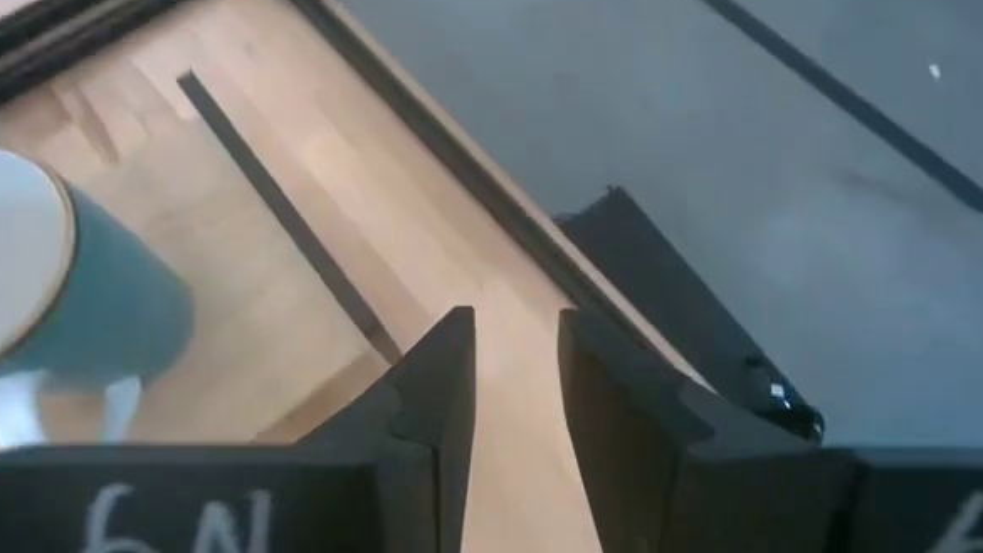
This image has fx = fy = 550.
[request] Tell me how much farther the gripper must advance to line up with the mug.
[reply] 9 cm
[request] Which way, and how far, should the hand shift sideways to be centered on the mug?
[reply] Left 16 cm
